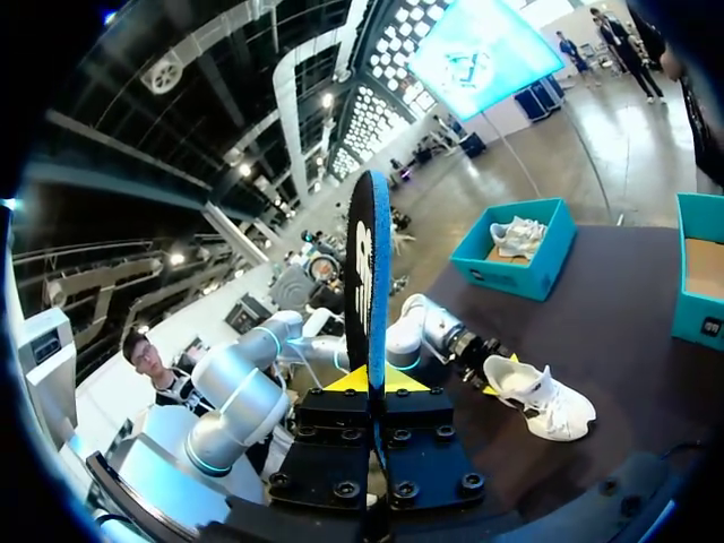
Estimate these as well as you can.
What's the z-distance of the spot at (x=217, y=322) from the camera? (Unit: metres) 3.938 m, roughly.
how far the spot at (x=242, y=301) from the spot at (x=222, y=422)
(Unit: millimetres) Best guess: 5110 mm.
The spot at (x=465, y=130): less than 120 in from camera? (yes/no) No.
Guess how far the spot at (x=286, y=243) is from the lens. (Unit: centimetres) It's about 672.8 cm away.
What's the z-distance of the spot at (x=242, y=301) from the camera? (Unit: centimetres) I'd estimate 464.6 cm.
